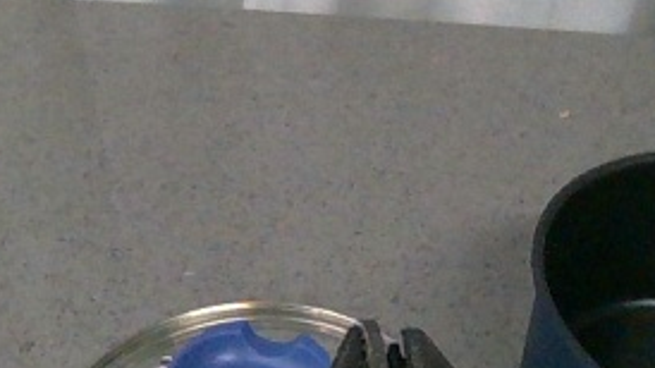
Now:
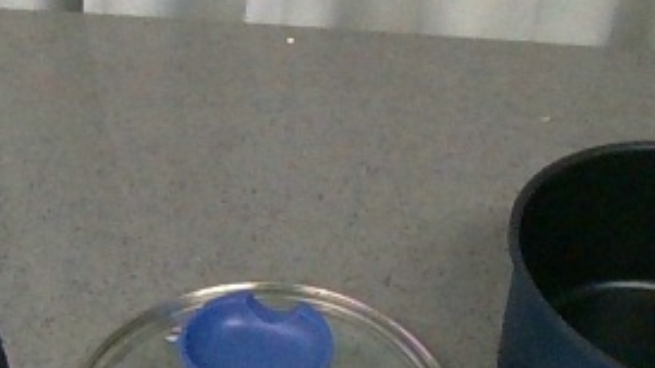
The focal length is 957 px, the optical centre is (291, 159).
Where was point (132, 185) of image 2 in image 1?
[122, 190]
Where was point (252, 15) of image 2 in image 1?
[251, 0]
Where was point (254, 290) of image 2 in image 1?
[251, 312]
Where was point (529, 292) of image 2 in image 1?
[553, 322]
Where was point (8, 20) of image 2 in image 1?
out of view
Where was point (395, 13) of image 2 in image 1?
out of view
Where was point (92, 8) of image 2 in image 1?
out of view
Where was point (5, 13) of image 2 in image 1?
out of view
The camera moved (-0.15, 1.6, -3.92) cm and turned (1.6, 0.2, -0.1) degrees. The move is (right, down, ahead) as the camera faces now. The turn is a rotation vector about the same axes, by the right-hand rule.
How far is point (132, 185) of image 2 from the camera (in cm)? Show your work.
Same point in image 1: (122, 190)
Lens distortion: small
Corrected for the turn = (122, 190) rotated by (-1.6, -0.2, 0.1) degrees = (118, 217)
Disparity in y = 217 - 185 = 32 px
Pixels from centre = 217 - 159 = 58 px
Depth = (focal length * move down - pixels from centre * move ahead) / disparity = (957 * 1.6 - 58 * (-3.92)) / 32 = (1531.2 - (-227.36)) / 32 = 1758.56 / 32 = 55.0 cm
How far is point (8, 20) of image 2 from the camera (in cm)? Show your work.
Same point in image 1: out of view, so can't triangulate
Estimated depth ≈ 75.9 cm
